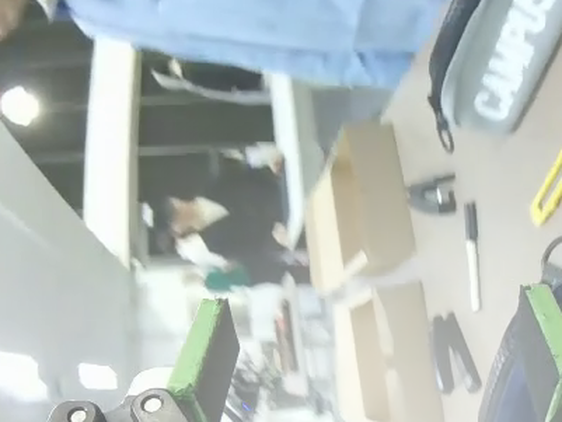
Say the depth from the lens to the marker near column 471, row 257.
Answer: around 60 cm
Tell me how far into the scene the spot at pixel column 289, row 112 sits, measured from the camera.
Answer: around 214 cm
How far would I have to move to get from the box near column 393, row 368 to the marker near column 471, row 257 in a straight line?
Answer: around 24 cm
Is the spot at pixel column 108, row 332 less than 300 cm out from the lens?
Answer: no
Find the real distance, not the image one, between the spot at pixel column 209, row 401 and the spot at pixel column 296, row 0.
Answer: around 66 cm
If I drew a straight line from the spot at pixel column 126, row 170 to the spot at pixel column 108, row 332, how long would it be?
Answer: around 177 cm
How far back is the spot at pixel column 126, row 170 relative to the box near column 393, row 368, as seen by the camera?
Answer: around 479 cm
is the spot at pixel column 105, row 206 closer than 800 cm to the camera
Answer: yes
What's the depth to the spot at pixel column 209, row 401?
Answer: around 11 cm
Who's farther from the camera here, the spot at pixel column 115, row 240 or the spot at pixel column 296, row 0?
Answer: the spot at pixel column 115, row 240
